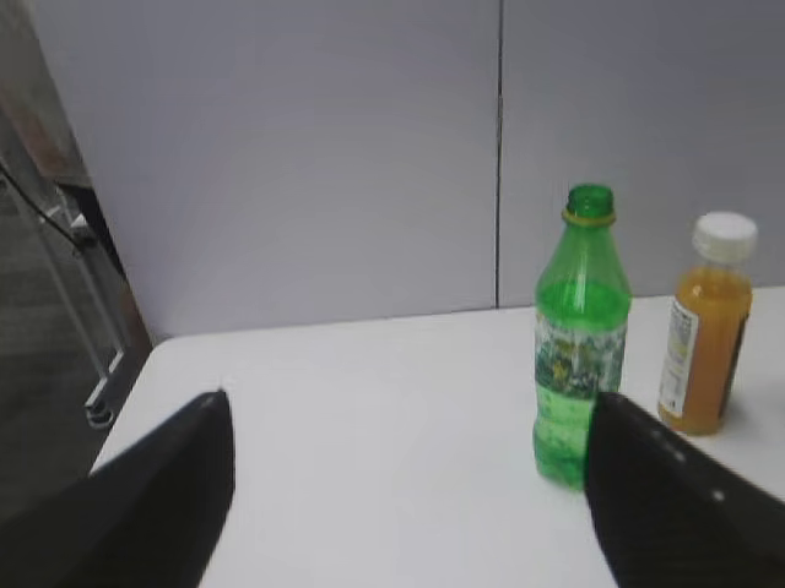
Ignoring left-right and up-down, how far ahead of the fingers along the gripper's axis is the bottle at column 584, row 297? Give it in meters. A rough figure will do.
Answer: About 0.24 m along the axis.
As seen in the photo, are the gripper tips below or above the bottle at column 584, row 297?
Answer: The gripper tips appear below the bottle at column 584, row 297 in the photo.
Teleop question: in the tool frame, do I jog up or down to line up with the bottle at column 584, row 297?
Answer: You'd move down.
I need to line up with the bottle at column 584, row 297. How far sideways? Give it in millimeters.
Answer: 112 mm right, more or less.
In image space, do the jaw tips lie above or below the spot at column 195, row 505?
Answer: In the picture, the jaw tips are above the spot at column 195, row 505.
